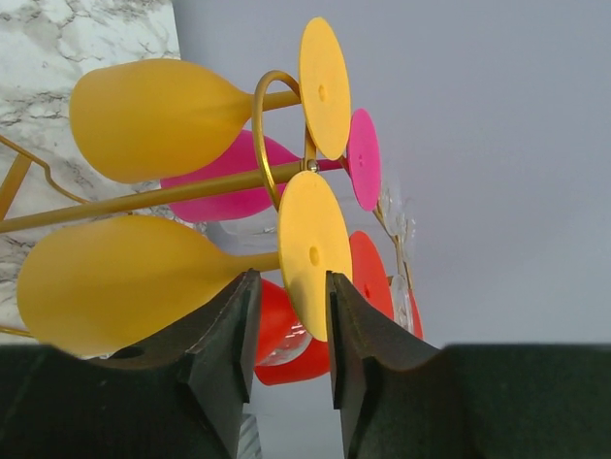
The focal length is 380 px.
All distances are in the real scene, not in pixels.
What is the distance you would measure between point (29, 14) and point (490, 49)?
51.7 centimetres

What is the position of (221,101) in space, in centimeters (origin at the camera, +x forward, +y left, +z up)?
(23.2, 5.1, 7.8)

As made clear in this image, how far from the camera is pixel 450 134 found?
491 mm

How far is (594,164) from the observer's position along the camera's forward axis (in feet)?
1.396

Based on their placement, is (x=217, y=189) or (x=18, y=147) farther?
(x=18, y=147)

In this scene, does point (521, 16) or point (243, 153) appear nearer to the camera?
point (243, 153)

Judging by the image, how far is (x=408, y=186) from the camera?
1.710ft

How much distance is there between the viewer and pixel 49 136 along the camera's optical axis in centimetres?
40.6

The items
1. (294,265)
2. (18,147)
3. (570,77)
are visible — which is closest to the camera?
(294,265)

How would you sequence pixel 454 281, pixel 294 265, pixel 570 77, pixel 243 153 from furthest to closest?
pixel 454 281 > pixel 570 77 > pixel 243 153 > pixel 294 265

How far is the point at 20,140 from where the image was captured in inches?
14.95

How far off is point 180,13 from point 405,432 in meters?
0.707

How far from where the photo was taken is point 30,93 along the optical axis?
0.392 meters

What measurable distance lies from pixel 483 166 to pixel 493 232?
85mm

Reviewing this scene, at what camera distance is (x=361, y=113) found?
27.4cm

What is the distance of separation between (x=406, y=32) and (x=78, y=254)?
18.78 inches

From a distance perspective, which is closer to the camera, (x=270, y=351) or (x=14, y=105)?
(x=270, y=351)

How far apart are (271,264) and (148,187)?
404 mm

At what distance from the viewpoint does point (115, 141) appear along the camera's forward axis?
24.0 centimetres

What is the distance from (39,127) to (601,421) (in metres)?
0.491

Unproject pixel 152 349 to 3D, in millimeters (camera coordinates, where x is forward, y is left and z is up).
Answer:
(74, 30, -23)

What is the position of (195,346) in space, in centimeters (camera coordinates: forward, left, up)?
(7.6, 2.2, -2.3)

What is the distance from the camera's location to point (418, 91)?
1.645 ft
